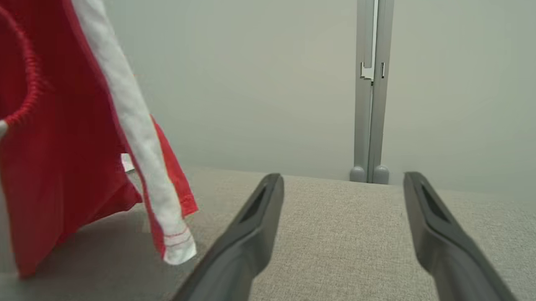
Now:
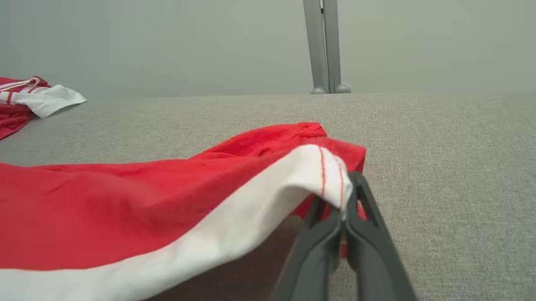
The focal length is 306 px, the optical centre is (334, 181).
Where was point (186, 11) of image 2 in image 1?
[246, 88]
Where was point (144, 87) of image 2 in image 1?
[192, 148]
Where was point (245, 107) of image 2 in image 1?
[304, 194]
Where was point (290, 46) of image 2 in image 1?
[337, 127]
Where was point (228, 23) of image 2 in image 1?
[282, 102]
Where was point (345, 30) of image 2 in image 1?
[390, 118]
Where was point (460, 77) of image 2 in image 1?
[497, 170]
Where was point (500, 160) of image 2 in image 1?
out of view
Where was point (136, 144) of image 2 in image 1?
[202, 227]
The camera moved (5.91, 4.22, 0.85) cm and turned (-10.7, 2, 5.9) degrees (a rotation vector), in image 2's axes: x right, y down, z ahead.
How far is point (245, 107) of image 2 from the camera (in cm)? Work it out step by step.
In image 1: (304, 194)
Lens distortion: small
Corrected for the turn = (304, 194) rotated by (10.7, -2, -5.9) degrees = (291, 140)
Parallax in x = 291 − 245 = 46 px
Pixels from centre = 291 − 334 = -43 px
Depth = (focal length × move right − pixels from centre × move ahead) / parallax = (306 × 5.91 − (-43) × 0.85) / 46 = (1808.46 − (-36.55)) / 46 = 1845.01 / 46 = 40.1 cm
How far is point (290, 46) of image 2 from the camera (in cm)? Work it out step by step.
In image 1: (337, 127)
Lens distortion: small
Corrected for the turn = (337, 127) rotated by (10.7, -2, -5.9) degrees = (317, 66)
Parallax in x = 317 − 290 = 27 px
Pixels from centre = 317 − 334 = -17 px
Depth = (focal length × move right − pixels from centre × move ahead) / parallax = (306 × 5.91 − (-17) × 0.85) / 27 = (1808.46 − (-14.45)) / 27 = 1822.91 / 27 = 67.5 cm
